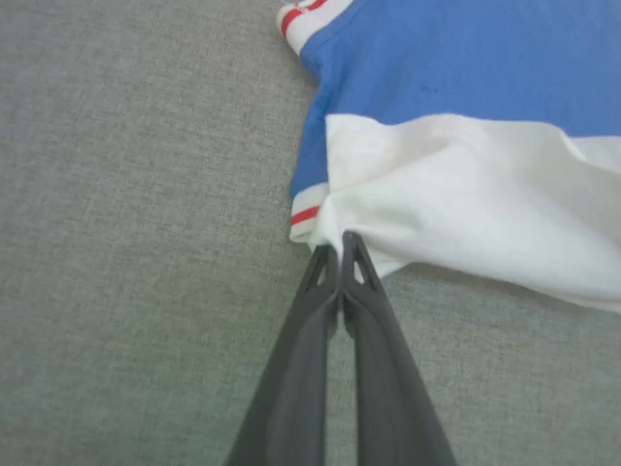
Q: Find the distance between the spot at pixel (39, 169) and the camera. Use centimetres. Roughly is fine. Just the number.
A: 12
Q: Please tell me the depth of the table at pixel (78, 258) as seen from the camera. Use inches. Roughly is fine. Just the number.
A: 5
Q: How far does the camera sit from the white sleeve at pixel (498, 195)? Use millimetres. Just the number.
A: 124
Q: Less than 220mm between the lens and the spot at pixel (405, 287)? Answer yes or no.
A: yes
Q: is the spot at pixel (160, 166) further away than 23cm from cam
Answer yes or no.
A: no
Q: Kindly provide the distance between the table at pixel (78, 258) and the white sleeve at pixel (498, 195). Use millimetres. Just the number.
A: 163
